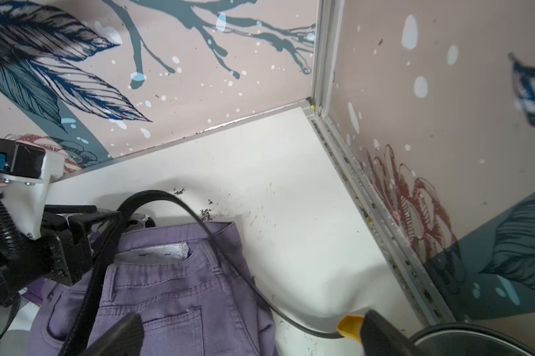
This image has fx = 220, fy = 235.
- Which way should I jog the tool to line it up with the trousers at x=176, y=309, left or right?
- Left.
- Give the along-axis distance from the fingertip plane to the belt at x=156, y=195.
- About 35.9 cm.
- would 28 cm of forward travel leave the gripper short of the trousers at x=176, y=309
- No.
- Relative to the gripper, how far over to the left or right is the belt at x=156, y=195?
- Left by 20.5 cm.
